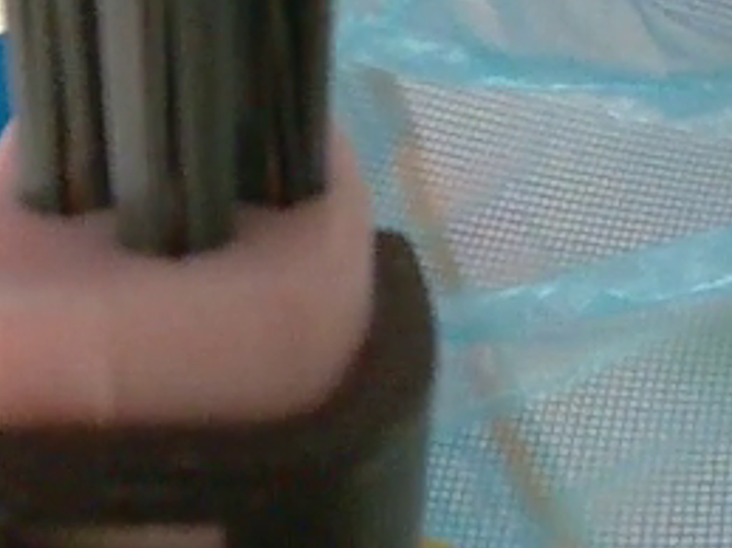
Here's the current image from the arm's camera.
- depth of the spot at <487, 275> (centimetres): 36
- the spot at <470, 490> farther than the spot at <117, 416> by (centimetres): 29
- foreground pick, the spot at <46, 464> vs the spot at <651, 111>: spot at <46, 464>
- the spot at <702, 244> camera distance (centimetres): 35
- camera-to-spot at <507, 117> distance (centimetres): 36
